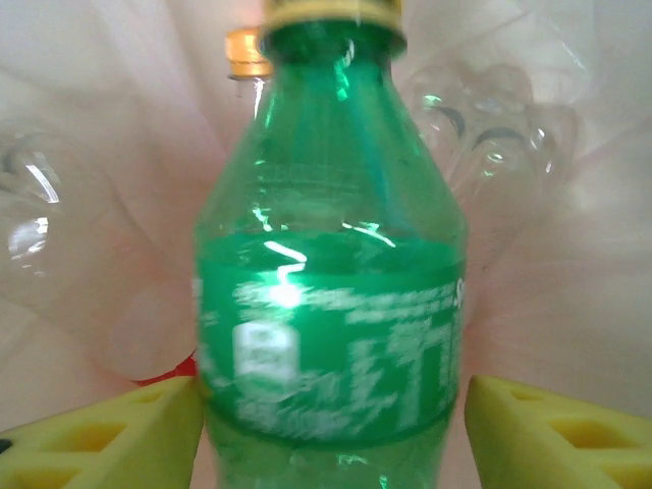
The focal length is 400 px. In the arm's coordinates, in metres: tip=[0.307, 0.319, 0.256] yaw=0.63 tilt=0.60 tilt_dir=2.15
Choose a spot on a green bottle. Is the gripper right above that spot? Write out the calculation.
Green bottle: at (326, 306)
Spot straight below the gripper: (333, 396)
Error right in the image ≈ -0.002 m
Error up in the image ≈ 0.021 m
Image right, in the arm's axes = (cos(yaw), sin(yaw)) = (cos(0.63), sin(0.63)) = (0.808, 0.589)
Image up, in the arm's axes = (-sin(yaw), cos(yaw)) = (-0.589, 0.808)
Move = error right * image right + error up * image up = -0.002 * (0.808, 0.589) + 0.021 * (-0.589, 0.808) = (-0.014, 0.016) m
Goal = tip + move = (0.307, 0.319) + (-0.014, 0.016) = (0.293, 0.335) m
Distance to move = sqrt((-0.014)^2 + 0.016^2) = 0.021 m
Lined up (within 0.02 m)? 0.021 >= 0.02, so no
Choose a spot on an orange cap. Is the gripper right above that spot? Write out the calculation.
Orange cap: at (246, 51)
Spot straight below the gripper: (333, 396)
Error right in the image ≈ -0.034 m
Error up in the image ≈ 0.130 m
Image right, in the arm's axes = (cos(yaw), sin(yaw)) = (cos(0.63), sin(0.63)) = (0.808, 0.589)
Image up, in the arm's axes = (-sin(yaw), cos(yaw)) = (-0.589, 0.808)
Move = error right * image right + error up * image up = -0.034 * (0.808, 0.589) + 0.130 * (-0.589, 0.808) = (-0.104, 0.085) m
Goal = tip + move = (0.307, 0.319) + (-0.104, 0.085) = (0.203, 0.404) m
Distance to move = sqrt((-0.104)^2 + 0.085^2) = 0.134 m
Lined up (within 0.02 m)? 0.134 >= 0.02, so no
